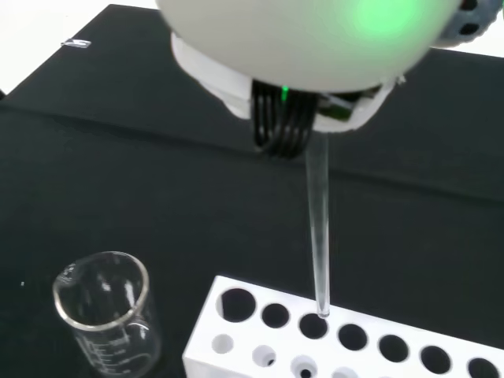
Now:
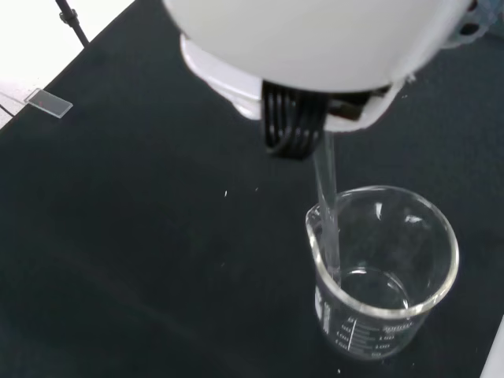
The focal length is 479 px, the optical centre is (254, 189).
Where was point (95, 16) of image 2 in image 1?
out of view
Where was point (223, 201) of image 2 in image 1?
[19, 289]
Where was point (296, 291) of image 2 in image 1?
[74, 345]
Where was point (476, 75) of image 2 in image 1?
[208, 176]
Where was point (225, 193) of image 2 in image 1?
[21, 283]
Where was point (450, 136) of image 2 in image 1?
[190, 218]
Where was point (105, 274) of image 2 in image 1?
out of view
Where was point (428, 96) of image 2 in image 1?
[177, 193]
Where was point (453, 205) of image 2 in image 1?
[190, 264]
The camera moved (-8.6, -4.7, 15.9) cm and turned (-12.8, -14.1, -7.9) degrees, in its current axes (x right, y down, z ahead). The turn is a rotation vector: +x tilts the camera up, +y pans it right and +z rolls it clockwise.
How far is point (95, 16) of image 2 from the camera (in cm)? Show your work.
In image 1: out of view, so can't triangulate
Estimated depth ≈ 113.2 cm
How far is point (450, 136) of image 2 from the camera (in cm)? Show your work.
In image 1: (190, 218)
Lens distortion: small
With the camera's turn undone = (190, 218) rotated by (12.8, 14.1, 7.9) degrees = (313, 109)
Parallax in x = 313 − 450 = -137 px
Pixels from centre = 313 − 254 = 59 px
Depth = (focal length × move right − pixels from centre × move ahead) ÷ parallax = (479 × (-8.6) − 59 × 15.9) ÷ (-137) = (-4119.4 − 938.1) ÷ (-137) = -5057.5 ÷ (-137) = 36.9 cm
